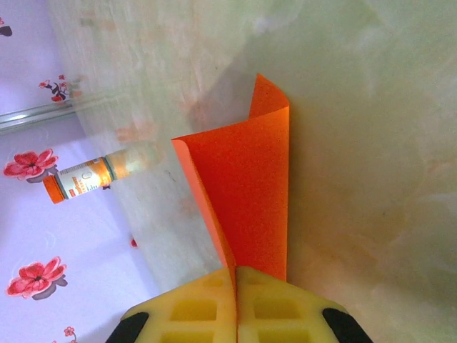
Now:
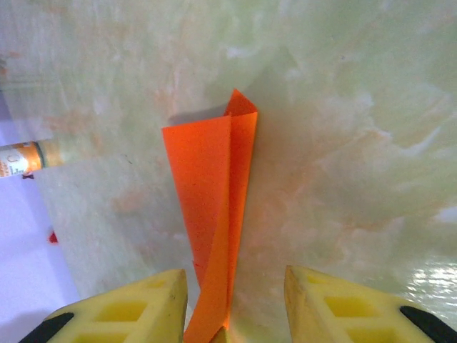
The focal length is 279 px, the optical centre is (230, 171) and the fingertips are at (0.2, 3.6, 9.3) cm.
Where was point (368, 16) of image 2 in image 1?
out of view
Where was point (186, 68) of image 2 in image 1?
[206, 61]
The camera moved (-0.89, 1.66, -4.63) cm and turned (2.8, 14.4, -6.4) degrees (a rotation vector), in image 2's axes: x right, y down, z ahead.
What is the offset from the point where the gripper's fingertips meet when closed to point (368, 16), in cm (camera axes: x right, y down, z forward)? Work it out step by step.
Match in image 1: out of view, so can't triangulate
Depth by eye ≈ 9.1 cm
Right of the camera = (x − centre x) × depth / focal length = (368 − 230) × 9.1 / 279 = 4.5 cm
Down from the camera = (y − centre y) × depth / focal length = (16 − 171) × 9.1 / 279 = -5.1 cm
Offset = (right, down, depth) − fingertips = (4.5, -5.1, 9.1) − (0.2, 3.6, 9.3) = (4.3, -8.7, -0.2) cm
Between the fingers? no
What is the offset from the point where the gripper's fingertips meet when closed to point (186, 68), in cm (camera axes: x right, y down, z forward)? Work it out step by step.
Match in image 1: (206, 61)
Lens distortion: small
Corrected for the turn = (206, 61) rotated by (-2.8, -14.4, 6.4) degrees = (146, 66)
Parallax in x = 146 − 186 = -40 px
Pixels from centre = 146 − 230 = -84 px
Depth = (focal length × move right − pixels from centre × move ahead) / parallax = (279 × (-0.89) − (-84) × (-4.63)) / (-40) = (-248.31 − 388.92) / (-40) = -637.23 / (-40) = 15.9 cm
Right of the camera = (x − centre x) × depth / focal length = (186 − 230) × 15.9 / 279 = -2.5 cm
Down from the camera = (y − centre y) × depth / focal length = (68 − 171) × 15.9 / 279 = -5.9 cm
Offset = (right, down, depth) − fingertips = (-2.5, -5.9, 15.9) − (0.2, 3.6, 9.3) = (-2.7, -9.5, 6.6) cm
Between the fingers? no
